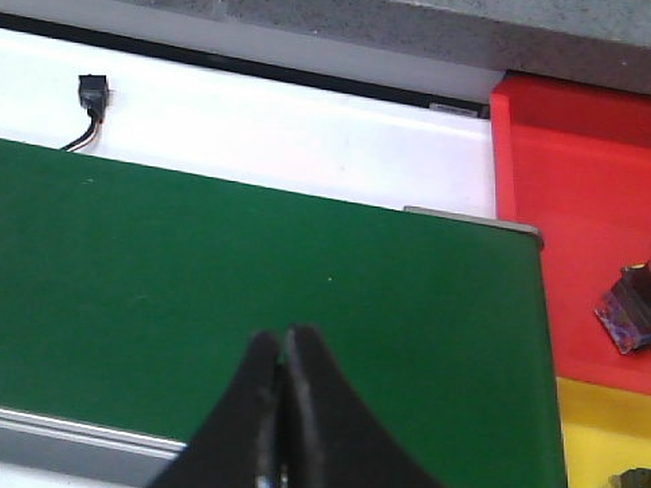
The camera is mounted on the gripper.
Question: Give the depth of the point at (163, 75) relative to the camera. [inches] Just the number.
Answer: 20.3

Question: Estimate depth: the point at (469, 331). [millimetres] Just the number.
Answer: 333

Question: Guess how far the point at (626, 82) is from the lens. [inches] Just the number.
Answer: 19.0

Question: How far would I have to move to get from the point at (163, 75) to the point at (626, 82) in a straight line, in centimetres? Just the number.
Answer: 34.5

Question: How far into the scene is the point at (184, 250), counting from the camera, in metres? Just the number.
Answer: 0.336

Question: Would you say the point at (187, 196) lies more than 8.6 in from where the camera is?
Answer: Yes

